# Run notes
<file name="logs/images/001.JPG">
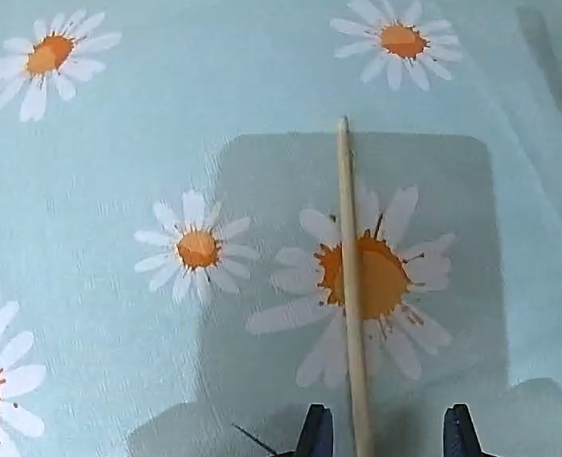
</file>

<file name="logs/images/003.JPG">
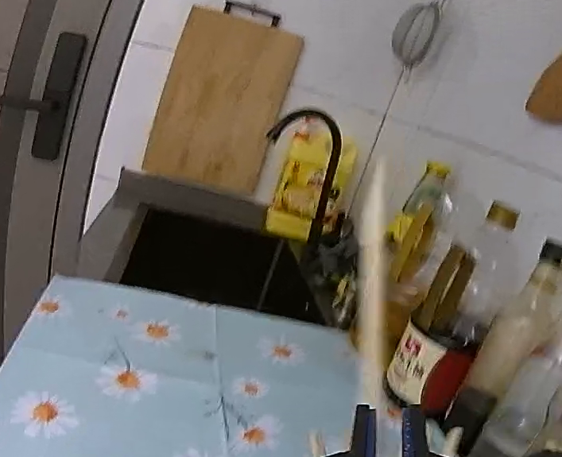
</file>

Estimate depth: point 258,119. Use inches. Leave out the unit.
40.9

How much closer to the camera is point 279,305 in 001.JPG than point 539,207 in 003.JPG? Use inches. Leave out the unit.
15.0

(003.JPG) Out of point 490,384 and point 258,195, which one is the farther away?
point 258,195

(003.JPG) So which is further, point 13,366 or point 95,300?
point 95,300

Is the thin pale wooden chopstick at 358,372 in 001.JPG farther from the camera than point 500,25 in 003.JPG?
no

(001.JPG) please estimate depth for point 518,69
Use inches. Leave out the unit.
7.3

